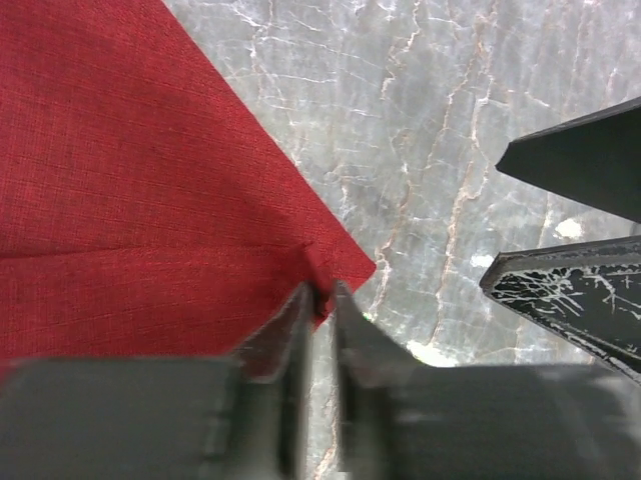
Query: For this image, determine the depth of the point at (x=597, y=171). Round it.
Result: 0.14 metres.
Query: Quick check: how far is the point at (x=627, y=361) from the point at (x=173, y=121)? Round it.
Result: 0.16 metres.
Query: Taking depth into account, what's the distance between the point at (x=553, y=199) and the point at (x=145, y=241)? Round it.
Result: 0.24 metres.
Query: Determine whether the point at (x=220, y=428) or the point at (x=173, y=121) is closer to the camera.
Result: The point at (x=220, y=428).
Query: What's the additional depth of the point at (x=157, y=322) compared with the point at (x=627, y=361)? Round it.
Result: 0.04 metres.
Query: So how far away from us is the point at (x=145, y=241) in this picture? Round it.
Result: 0.14 metres.
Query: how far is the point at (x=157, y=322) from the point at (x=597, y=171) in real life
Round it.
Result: 0.17 metres.
